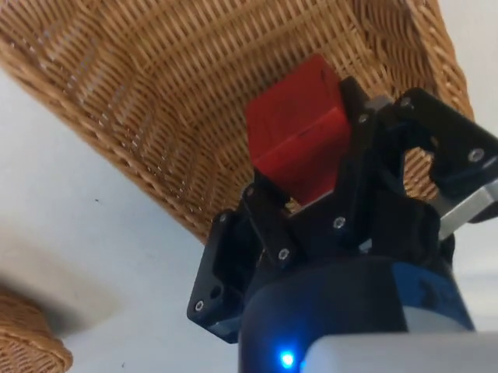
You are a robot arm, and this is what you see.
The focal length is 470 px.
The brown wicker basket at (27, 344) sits 43.3 centimeters from the camera.
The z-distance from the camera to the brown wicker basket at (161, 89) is 31.6 centimeters.
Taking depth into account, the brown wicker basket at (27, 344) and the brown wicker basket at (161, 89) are 27.7 centimeters apart.
